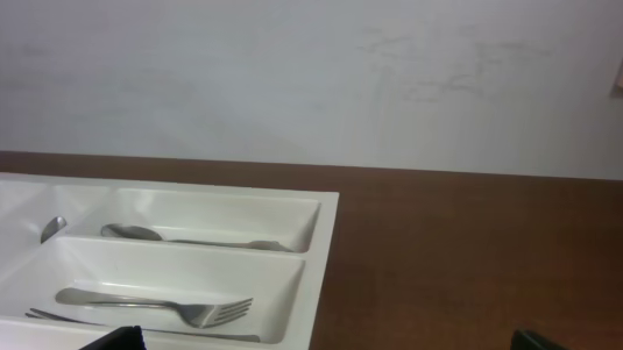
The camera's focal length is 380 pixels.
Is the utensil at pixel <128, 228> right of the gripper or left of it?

Left.

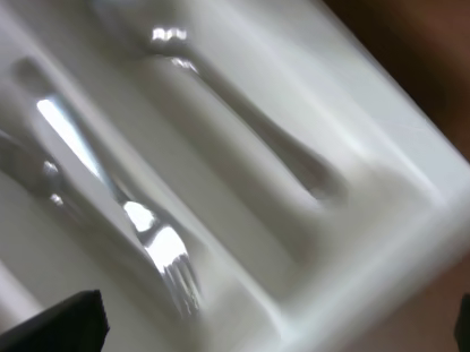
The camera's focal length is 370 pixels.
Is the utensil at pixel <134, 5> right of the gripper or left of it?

Left.

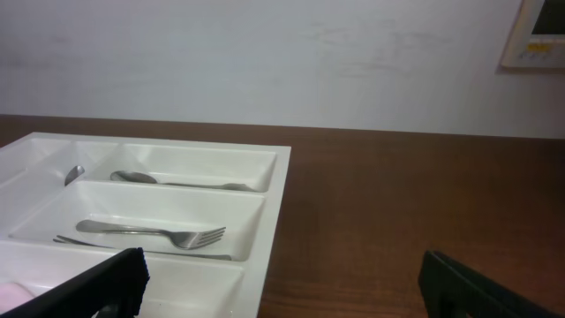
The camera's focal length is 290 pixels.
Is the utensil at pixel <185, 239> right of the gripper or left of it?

Left.

